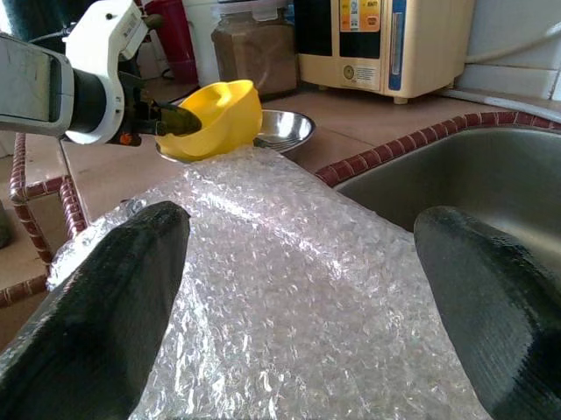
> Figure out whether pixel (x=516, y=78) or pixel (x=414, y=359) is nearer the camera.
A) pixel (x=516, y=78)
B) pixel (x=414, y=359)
B
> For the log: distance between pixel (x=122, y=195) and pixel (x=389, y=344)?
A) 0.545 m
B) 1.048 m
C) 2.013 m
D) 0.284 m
D
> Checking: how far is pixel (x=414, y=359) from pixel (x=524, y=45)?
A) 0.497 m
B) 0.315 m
A
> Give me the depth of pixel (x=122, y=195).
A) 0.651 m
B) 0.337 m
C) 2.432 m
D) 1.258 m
B
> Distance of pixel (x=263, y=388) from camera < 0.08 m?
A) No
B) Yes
A
